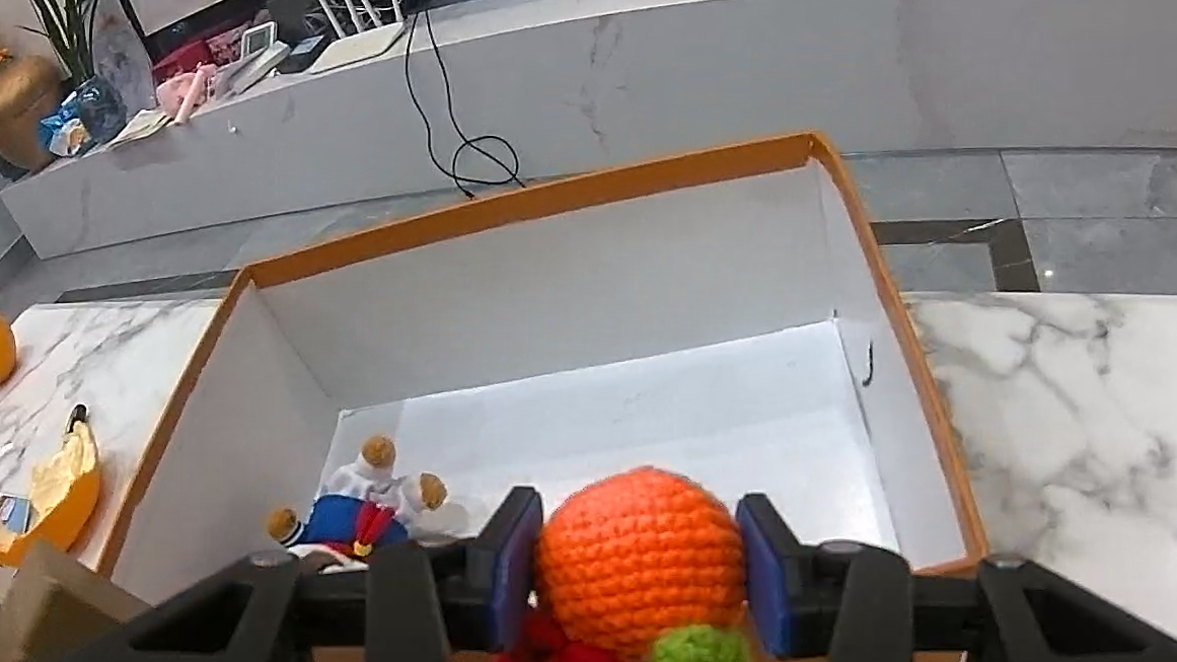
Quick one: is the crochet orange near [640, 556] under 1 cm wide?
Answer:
No.
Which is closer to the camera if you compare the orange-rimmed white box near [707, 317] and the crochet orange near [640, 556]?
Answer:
The crochet orange.
